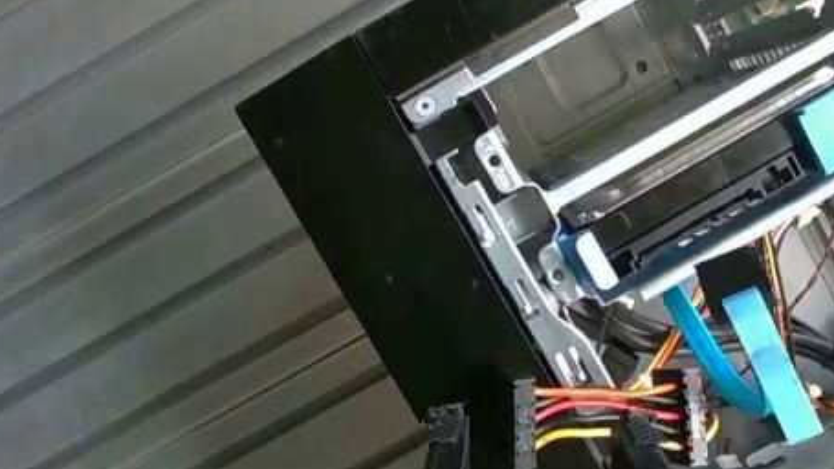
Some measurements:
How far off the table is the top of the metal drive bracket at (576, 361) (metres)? 0.173
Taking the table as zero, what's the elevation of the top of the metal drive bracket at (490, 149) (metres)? 0.163
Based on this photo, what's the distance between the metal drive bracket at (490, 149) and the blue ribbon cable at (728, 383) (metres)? 0.106
